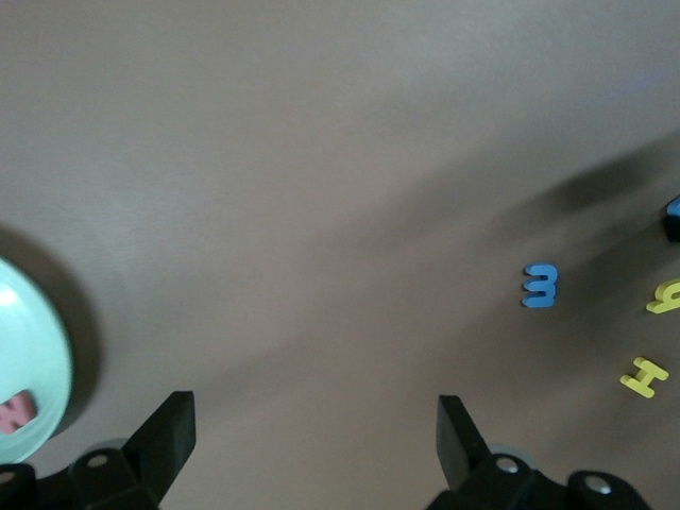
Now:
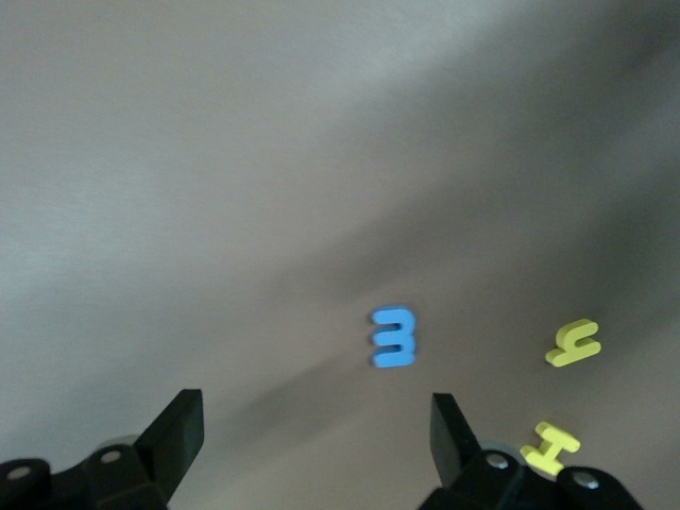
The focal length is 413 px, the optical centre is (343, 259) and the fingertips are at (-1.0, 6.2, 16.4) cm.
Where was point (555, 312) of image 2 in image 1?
[657, 270]
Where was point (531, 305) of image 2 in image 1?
[640, 266]
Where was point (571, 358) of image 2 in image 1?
[667, 307]
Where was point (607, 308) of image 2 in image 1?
out of view
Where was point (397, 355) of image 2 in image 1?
[542, 299]
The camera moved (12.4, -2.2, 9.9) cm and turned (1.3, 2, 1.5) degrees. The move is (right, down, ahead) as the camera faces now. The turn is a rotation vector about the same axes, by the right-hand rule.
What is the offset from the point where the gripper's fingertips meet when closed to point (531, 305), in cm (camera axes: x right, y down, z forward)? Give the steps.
In image 1: (640, 266)
Lens distortion: small
Corrected for the turn = (640, 266) rotated by (-1.3, -2, -1.5) degrees = (619, 268)
Disparity in x = 619 - 531 = 88 px
Pixels from centre = 619 - 343 = 276 px
Depth = (focal length * move right - pixels from centre * move ahead) / disparity = (413 * 12.4 - 276 * 9.9) / 88 = (5121.2 - 2732.4) / 88 = 2388.8 / 88 = 27.1 cm
Right of the camera = (x - centre x) * depth / focal length = (531 - 343) * 27.1 / 413 = 12.3 cm
Down from the camera = (y - centre y) * depth / focal length = (305 - 259) * 27.1 / 413 = 3.0 cm
Offset = (right, down, depth) - fingertips = (12.3, 3.0, 27.1) - (-1.0, 6.2, 16.4) = (13.3, -3.2, 10.7) cm
Would closing now pinch that exact spot? no
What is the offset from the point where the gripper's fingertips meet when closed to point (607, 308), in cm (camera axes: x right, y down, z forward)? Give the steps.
In image 1: out of view, so can't triangulate
Depth ≈ 27.1 cm
Right of the camera ≈ 17.5 cm
Down from the camera ≈ 3.3 cm
Offset = (right, down, depth) - fingertips = (17.5, 3.3, 27.1) - (-1.0, 6.2, 16.4) = (18.5, -2.9, 10.7) cm
Would closing now pinch that exact spot? no
